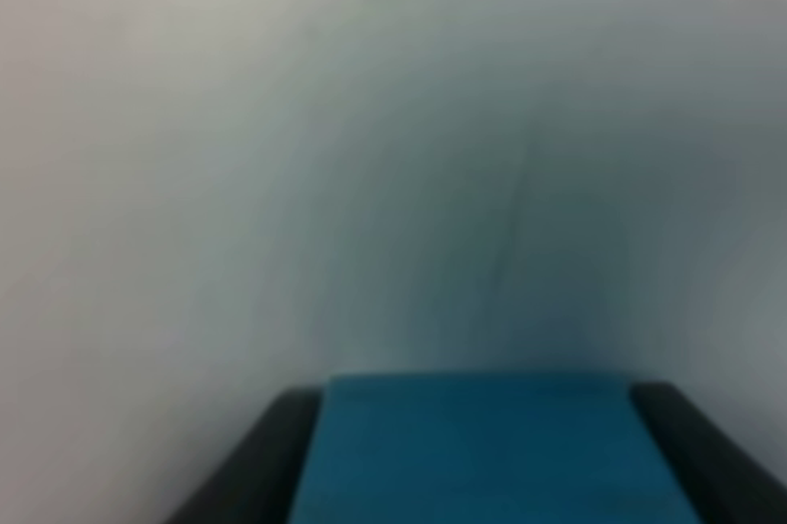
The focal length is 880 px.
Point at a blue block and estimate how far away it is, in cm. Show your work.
Position in the image: (431, 468)
Edges: (305, 468), (668, 468)
Size in pixels = 668 − 305 = 363 px
Physical size ≈ 4.4 cm
Depth = focal length × physical size ÷ size in pixels = 880 × 4.4 ÷ 363 = 10.7 cm
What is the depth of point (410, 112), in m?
0.118
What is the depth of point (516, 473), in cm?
10.5
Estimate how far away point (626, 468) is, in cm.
10.7
